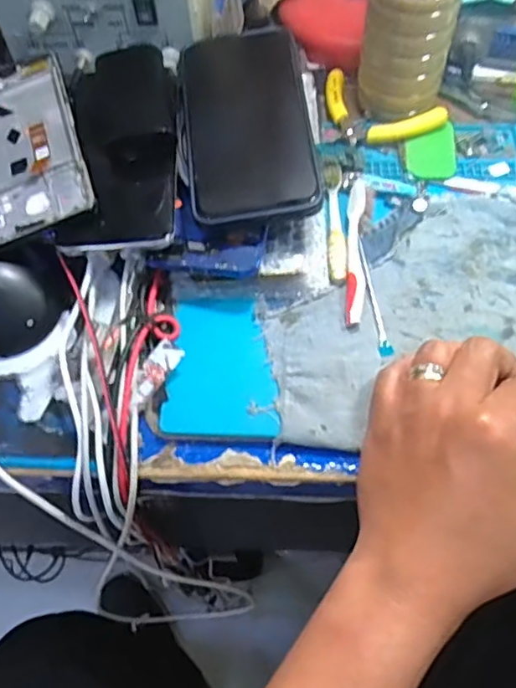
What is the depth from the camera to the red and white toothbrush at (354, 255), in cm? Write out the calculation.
Opposite edges: (358, 179), (354, 327)
Physical size across the line of sight ≈ 9.6 cm
Size in the image = √((358 - 354)² + (327 - 179)²) = 148 px
Focal length ≈ 600 px
Depth = focal length · physical size / size in the image = 600 · 9.6 / 148 = 38.9 cm
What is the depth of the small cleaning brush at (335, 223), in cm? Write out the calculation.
Opposite edges: (333, 163), (338, 285)
Physical size across the line of sight ≈ 8.1 cm
Size in the image = √((338 - 333)² + (285 - 163)²) = 122 px
Depth = focal length · physical size / size in the image = 600 · 8.1 / 122 = 39.8 cm
